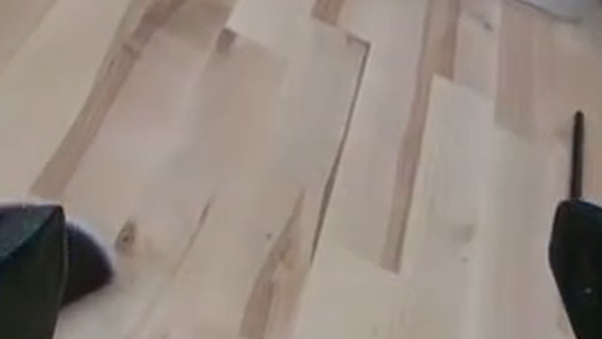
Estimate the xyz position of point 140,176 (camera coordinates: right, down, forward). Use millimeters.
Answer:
(-77, 3, 342)

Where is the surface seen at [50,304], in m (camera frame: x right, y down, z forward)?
(-0.035, 0.019, 0.100)

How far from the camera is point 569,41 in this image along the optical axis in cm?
54.4

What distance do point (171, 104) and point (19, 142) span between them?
8.1 centimetres

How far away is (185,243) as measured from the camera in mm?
331

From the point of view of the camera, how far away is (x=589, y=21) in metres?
0.571

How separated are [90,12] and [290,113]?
12.3 cm

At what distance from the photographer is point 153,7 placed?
0.407 meters

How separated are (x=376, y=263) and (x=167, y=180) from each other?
0.110 meters

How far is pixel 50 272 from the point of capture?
0.099 meters

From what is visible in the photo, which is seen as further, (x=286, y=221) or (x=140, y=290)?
(x=286, y=221)

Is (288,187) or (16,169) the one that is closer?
(16,169)

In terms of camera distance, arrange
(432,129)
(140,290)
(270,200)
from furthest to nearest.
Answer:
(432,129)
(270,200)
(140,290)

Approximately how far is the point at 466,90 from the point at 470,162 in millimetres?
58

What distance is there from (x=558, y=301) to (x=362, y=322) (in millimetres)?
116

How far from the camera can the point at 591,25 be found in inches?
22.36

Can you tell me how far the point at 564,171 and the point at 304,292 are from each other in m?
0.205

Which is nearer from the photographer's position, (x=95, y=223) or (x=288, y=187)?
(x=95, y=223)

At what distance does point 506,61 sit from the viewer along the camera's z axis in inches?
19.70

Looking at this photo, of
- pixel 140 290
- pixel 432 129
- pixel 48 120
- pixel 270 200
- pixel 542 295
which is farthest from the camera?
pixel 432 129

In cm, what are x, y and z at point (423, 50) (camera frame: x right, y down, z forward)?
(7.8, -7.8, 47.5)

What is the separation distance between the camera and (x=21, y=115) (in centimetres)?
33.5

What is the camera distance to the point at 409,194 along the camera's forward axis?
40.0cm
